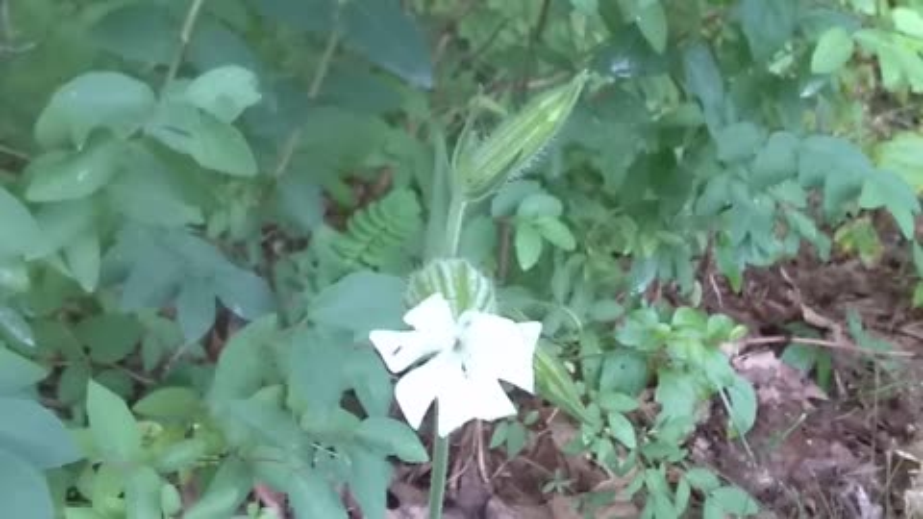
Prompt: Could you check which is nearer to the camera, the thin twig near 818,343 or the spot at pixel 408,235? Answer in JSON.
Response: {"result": "spot at pixel 408,235"}

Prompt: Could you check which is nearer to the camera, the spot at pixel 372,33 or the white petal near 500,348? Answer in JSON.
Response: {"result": "white petal near 500,348"}

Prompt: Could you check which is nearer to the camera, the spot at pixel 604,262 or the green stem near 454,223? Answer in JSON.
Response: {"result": "green stem near 454,223"}

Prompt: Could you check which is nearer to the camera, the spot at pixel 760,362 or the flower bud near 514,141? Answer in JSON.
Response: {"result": "flower bud near 514,141"}

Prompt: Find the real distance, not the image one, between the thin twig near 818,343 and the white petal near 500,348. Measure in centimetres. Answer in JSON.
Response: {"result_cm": 34.6}

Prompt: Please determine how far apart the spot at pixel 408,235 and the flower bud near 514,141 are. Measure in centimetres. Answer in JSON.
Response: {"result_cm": 11.7}

